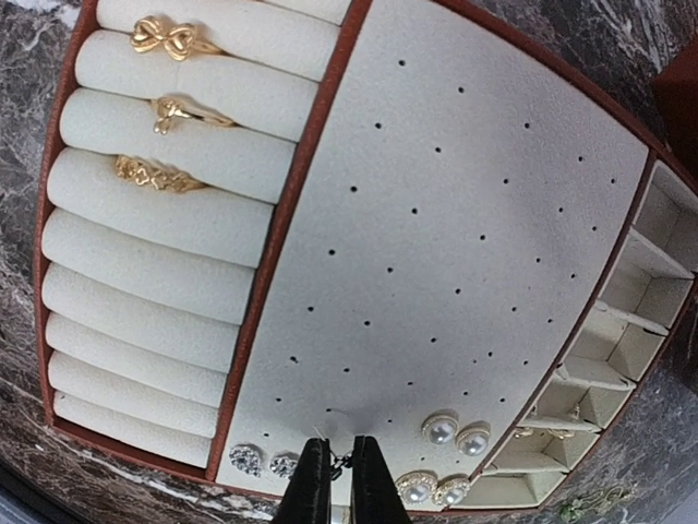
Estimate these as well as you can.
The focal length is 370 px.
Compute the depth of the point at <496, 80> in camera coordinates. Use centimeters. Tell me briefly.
Depth: 7.1 centimetres.
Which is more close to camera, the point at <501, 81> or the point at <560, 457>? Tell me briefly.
Should be the point at <501, 81>.
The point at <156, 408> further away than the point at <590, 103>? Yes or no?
yes
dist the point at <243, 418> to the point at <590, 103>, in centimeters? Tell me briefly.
They're about 12.5 centimetres apart.
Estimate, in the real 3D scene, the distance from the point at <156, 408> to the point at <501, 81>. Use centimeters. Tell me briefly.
That's roughly 12.4 centimetres.
